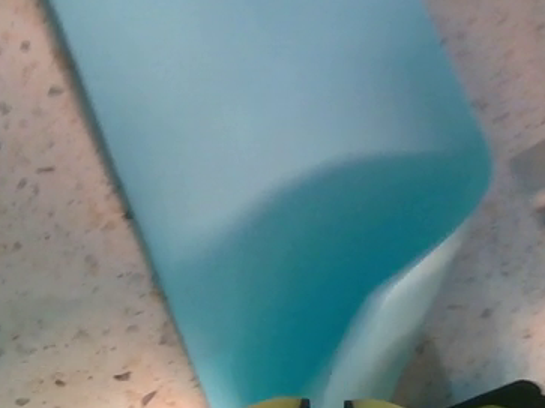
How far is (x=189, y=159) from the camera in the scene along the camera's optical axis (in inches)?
5.09

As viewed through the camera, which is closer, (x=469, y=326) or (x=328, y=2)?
(x=328, y=2)

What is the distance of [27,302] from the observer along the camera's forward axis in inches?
4.41

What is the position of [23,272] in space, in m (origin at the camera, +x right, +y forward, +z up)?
(-0.046, 0.112, -0.013)

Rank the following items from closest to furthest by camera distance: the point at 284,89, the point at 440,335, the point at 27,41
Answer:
the point at 27,41
the point at 284,89
the point at 440,335

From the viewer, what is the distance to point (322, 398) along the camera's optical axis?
0.477 feet

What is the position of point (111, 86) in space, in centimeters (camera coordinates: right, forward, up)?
(-3.2, 12.0, 2.4)

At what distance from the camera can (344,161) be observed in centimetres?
15.2

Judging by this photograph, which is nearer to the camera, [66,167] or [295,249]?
[66,167]

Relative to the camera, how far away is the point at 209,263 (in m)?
0.132

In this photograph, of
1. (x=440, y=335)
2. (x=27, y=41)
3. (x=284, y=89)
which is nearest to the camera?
(x=27, y=41)

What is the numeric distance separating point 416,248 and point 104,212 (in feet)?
0.294

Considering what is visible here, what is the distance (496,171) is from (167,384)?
0.401 feet

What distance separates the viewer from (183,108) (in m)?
0.129

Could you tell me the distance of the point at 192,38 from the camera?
130 mm

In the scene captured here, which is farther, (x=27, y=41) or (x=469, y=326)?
(x=469, y=326)

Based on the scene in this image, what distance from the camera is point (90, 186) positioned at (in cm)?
11.8

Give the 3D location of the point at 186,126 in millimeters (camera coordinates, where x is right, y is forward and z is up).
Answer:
(-18, 129, 17)

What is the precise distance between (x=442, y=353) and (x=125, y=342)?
0.317 ft

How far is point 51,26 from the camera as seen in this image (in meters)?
0.115

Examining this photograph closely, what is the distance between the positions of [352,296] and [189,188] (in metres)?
0.054

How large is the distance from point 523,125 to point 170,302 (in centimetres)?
13.5

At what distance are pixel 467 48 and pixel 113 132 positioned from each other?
11.4 cm
